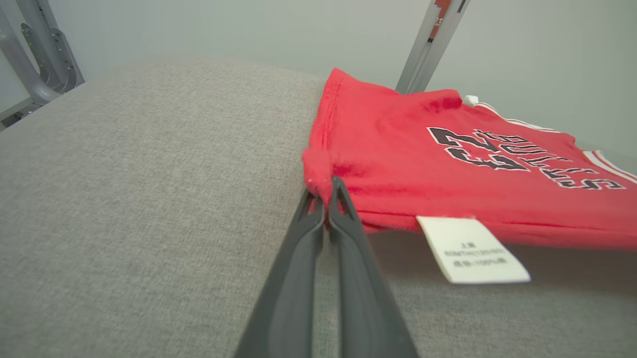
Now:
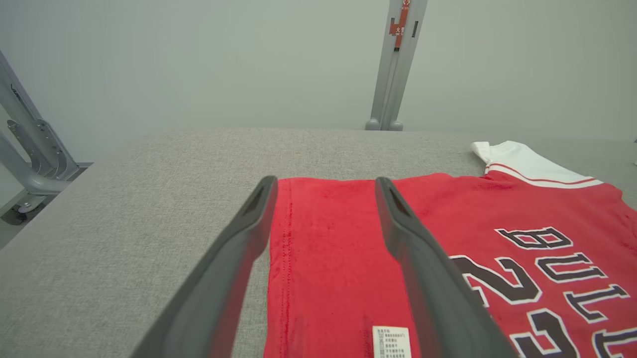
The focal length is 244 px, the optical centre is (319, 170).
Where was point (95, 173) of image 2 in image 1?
[116, 74]
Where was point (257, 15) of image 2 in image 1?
out of view
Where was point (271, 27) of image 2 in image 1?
out of view
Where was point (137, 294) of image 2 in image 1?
[154, 182]
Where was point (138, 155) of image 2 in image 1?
[162, 65]
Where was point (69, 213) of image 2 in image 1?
[86, 101]
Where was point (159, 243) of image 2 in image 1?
[181, 142]
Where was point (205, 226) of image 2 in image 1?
[230, 136]
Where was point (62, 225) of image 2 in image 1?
[77, 111]
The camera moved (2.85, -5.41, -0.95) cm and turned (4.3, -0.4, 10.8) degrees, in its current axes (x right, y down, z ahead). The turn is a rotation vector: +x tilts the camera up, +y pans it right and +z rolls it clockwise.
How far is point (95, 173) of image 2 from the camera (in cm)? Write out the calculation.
In image 1: (116, 74)
Lens distortion: too large to triangulate
Depth by eye ~ 31.6 cm
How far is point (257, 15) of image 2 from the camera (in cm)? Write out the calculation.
In image 1: out of view, so can't triangulate
Depth by eye ~ 55.2 cm
